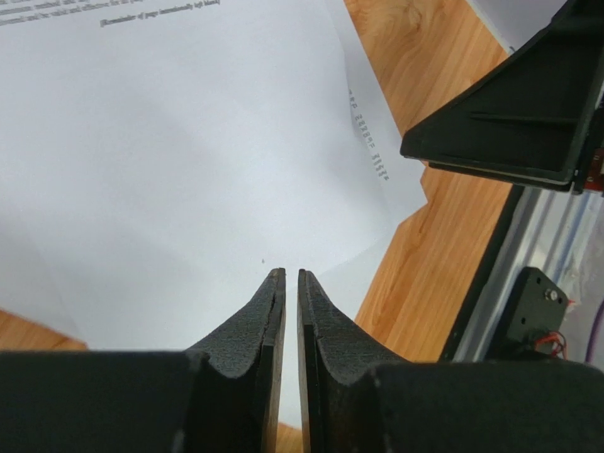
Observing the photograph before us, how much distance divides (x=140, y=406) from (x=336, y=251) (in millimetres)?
251

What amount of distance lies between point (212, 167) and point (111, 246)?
7.0 cm

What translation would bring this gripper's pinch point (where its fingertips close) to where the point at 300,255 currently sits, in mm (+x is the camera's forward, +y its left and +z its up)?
(115, -3, 2)

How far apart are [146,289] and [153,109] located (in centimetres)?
9.8

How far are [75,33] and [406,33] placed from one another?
0.223m

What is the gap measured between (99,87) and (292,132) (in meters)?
0.112

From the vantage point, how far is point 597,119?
177mm

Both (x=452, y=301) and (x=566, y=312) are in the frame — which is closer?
(x=452, y=301)

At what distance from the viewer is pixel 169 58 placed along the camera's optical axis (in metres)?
0.222

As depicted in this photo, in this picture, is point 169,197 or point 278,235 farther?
point 278,235

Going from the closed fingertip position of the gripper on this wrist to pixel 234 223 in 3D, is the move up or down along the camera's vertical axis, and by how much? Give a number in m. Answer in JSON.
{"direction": "up", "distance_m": 0.022}

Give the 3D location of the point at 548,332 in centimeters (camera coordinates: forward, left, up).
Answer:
(37.9, -22.8, -9.8)

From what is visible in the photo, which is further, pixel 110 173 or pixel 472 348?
pixel 472 348

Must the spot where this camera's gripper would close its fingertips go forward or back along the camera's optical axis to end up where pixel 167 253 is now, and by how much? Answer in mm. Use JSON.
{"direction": "forward", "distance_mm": 75}

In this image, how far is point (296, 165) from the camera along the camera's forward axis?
0.858ft

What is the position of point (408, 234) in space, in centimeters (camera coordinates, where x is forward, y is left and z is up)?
(31.0, -8.0, -0.6)

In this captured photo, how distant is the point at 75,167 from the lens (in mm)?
201

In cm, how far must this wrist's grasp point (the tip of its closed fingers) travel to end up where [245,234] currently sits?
10.3

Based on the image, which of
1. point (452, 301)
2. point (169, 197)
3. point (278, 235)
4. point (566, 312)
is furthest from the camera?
point (566, 312)

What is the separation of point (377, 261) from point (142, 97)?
18.5 cm

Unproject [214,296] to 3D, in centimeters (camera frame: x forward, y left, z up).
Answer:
(23.7, 5.2, -4.1)

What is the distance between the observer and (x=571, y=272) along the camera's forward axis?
407mm

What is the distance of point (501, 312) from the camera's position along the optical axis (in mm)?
362

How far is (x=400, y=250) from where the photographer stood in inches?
12.03

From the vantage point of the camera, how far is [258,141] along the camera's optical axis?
0.249m

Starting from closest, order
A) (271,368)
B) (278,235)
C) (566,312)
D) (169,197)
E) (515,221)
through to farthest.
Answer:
(271,368) < (169,197) < (278,235) < (515,221) < (566,312)

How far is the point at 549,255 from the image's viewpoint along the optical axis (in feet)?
1.289
